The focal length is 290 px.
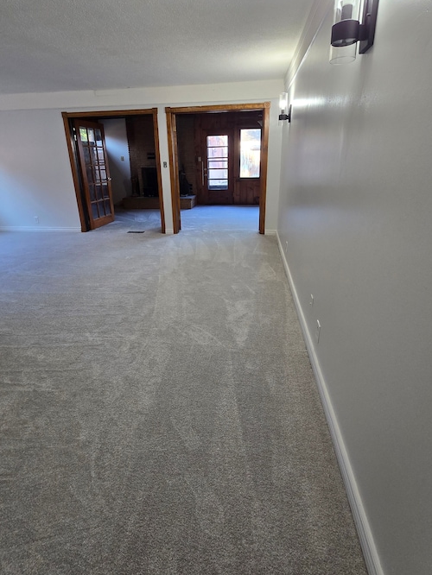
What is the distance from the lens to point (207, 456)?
1.47 meters

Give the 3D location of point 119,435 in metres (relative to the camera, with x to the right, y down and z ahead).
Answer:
(-0.49, 0.74, 1.58)

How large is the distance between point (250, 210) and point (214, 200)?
1428 millimetres

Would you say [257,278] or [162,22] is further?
[257,278]

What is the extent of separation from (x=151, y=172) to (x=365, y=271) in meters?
8.18

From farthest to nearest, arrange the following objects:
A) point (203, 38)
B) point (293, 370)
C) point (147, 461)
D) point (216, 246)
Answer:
point (216, 246) → point (203, 38) → point (293, 370) → point (147, 461)

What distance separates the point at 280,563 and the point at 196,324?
5.30 ft

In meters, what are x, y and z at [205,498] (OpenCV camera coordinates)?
(-0.04, 0.86, 1.30)

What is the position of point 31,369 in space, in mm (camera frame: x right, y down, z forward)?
(-1246, 540, 2044)

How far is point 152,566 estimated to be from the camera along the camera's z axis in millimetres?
1109

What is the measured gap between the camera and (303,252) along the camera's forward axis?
2451 mm

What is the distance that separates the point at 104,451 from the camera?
4.91 ft

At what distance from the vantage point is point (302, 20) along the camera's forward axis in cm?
226

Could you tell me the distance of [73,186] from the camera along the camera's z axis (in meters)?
5.54

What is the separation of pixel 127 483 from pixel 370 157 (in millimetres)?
1666

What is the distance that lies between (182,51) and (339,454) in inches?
147

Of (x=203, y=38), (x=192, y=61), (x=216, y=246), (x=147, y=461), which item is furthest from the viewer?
(x=216, y=246)

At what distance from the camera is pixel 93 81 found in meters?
4.12

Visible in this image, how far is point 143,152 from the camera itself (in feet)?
26.8

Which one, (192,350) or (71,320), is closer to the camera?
(192,350)

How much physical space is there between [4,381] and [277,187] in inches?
172

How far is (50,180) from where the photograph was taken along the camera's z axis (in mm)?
5526
